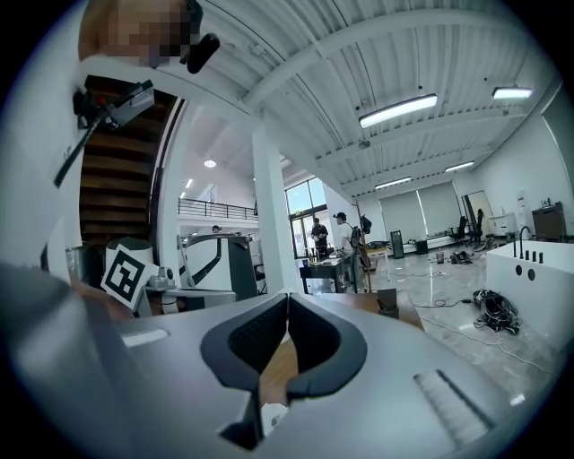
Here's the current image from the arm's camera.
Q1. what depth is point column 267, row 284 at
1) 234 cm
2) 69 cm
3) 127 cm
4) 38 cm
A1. 3) 127 cm

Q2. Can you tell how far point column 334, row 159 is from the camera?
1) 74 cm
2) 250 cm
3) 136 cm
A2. 2) 250 cm

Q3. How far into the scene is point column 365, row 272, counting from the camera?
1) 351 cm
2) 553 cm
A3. 1) 351 cm

